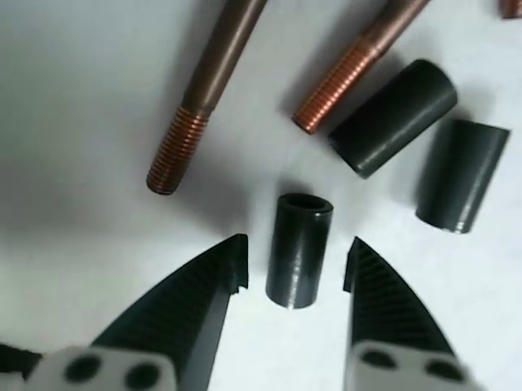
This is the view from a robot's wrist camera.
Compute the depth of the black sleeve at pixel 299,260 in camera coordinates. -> 11.5 centimeters
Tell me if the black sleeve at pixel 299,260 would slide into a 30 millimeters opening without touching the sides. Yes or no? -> Yes
